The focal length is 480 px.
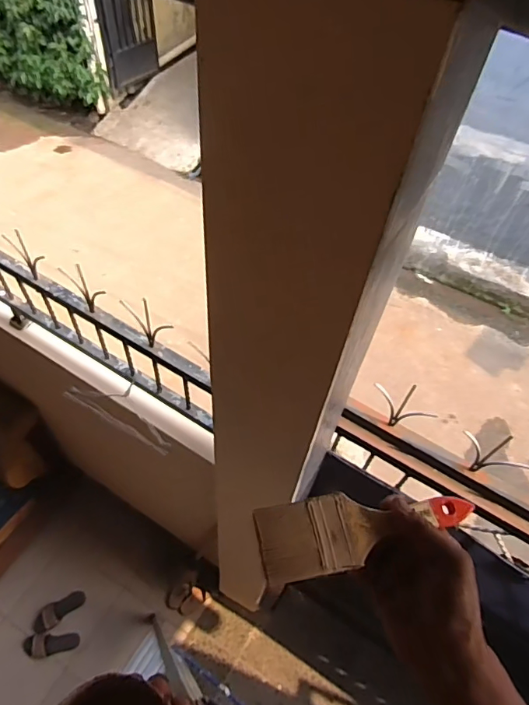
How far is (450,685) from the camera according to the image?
1.232 feet

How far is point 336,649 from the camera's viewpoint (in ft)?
7.104

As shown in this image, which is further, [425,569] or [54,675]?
[54,675]

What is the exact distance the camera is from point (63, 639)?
2.096 m

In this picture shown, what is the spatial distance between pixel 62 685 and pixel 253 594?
0.851 metres

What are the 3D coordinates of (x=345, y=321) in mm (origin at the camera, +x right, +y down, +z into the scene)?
(88, -34, 530)

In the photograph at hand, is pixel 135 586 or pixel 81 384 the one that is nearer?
pixel 81 384

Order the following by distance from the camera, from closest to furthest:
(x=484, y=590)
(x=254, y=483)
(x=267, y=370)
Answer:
1. (x=267, y=370)
2. (x=254, y=483)
3. (x=484, y=590)

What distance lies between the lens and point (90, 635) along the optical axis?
211.8cm

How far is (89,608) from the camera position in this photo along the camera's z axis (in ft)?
7.151

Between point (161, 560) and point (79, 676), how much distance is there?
53.2cm

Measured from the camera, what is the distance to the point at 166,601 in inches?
86.87

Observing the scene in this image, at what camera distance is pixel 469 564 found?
39.1 centimetres

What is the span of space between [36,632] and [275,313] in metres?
2.180

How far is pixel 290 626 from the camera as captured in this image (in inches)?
87.25

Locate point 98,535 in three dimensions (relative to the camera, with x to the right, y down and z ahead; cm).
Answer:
(-79.5, 87.7, 231.6)

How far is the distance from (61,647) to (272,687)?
0.918 m

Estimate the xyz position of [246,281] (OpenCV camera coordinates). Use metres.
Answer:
(-0.021, -0.085, 0.580)

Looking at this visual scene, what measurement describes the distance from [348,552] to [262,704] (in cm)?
204.7

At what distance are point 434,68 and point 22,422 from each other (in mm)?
2149

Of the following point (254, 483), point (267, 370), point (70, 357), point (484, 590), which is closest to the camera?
point (267, 370)

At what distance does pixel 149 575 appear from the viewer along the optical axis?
7.362ft

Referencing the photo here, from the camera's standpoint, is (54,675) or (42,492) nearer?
(54,675)
